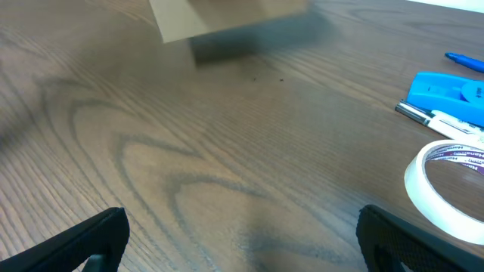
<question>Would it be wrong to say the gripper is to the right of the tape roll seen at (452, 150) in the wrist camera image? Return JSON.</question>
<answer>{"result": "yes"}</answer>
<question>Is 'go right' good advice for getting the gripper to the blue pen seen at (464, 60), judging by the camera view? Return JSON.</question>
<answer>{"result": "yes"}</answer>
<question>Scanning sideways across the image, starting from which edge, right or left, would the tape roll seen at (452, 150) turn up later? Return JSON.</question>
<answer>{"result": "left"}</answer>
